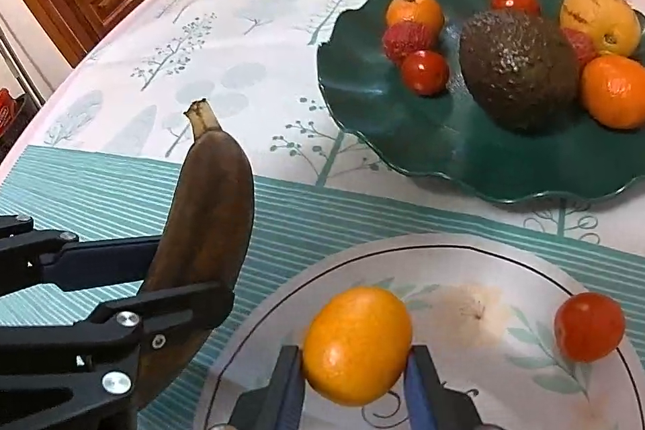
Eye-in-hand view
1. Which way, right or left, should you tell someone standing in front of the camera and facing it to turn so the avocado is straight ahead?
left
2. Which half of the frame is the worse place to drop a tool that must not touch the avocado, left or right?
right
